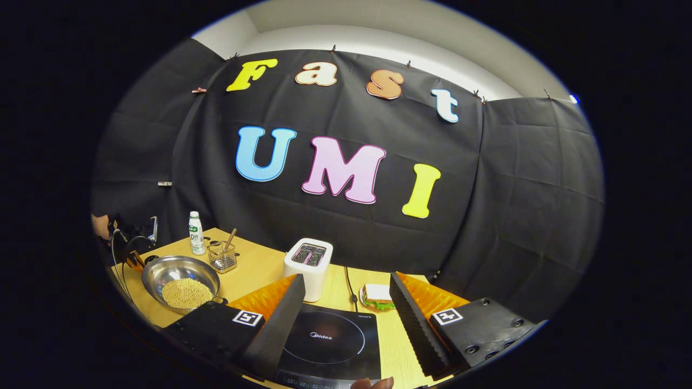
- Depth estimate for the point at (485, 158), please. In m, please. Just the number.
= 0.875
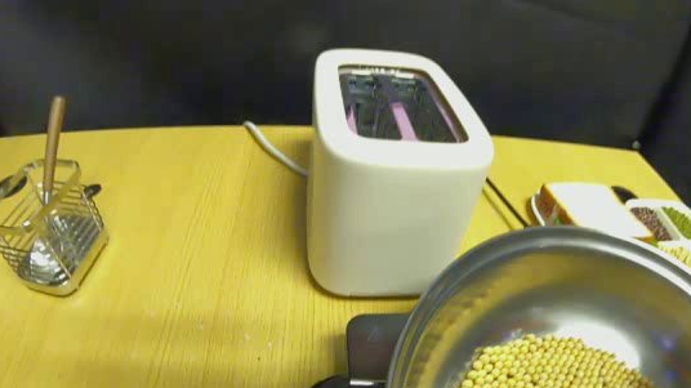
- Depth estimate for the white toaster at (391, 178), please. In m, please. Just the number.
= 0.263
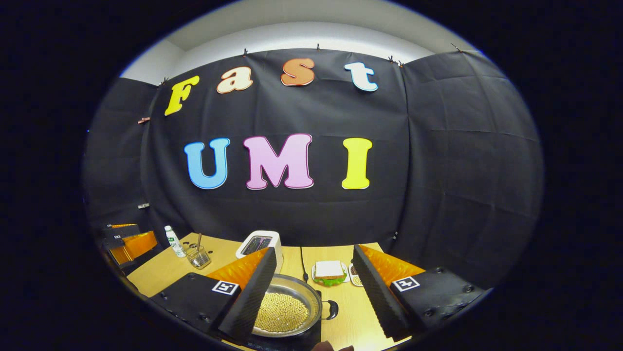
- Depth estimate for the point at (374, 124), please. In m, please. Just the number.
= 0.859
